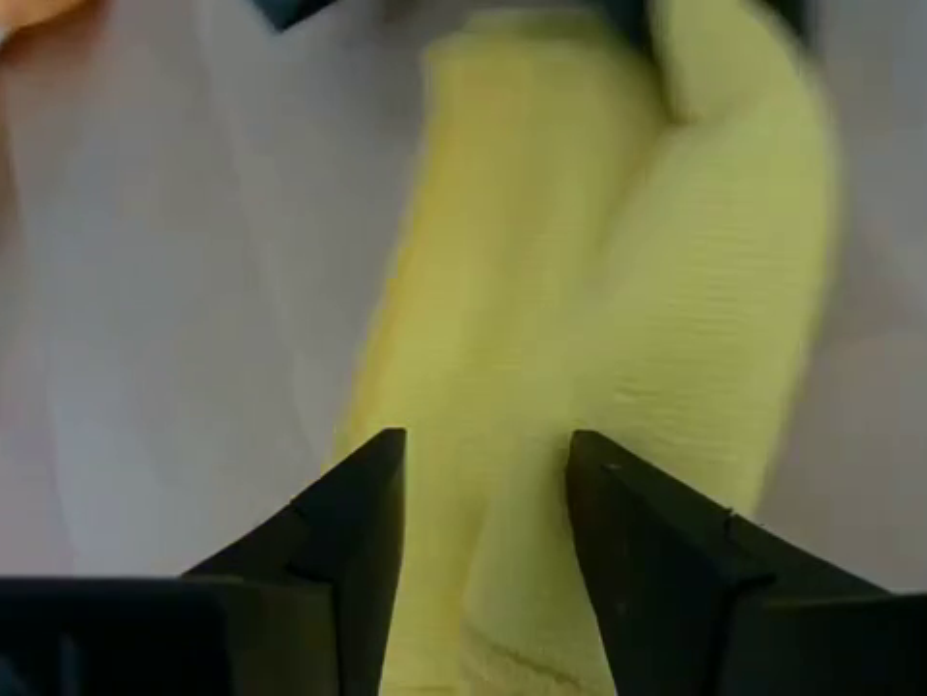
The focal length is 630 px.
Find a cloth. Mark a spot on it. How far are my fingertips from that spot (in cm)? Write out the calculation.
Where the fingertips would meet: at (492, 463), depth ≈ 11.0 cm
Cloth: at (607, 287), depth ≈ 12.4 cm
Forward = object depth − fingertip depth = 12.4 − 11.0 = 1.4 cm
Right of the fingertips ≈ 2.4 cm
Down from the fingertips ≈ -3.2 cm
Distance = √(forward² + right² + down²) = √(1.4² + 2.4² + (-3.2)²) = 4.2 cm
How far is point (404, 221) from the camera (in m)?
0.171
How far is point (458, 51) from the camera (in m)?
0.165
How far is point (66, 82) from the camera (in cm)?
23.3
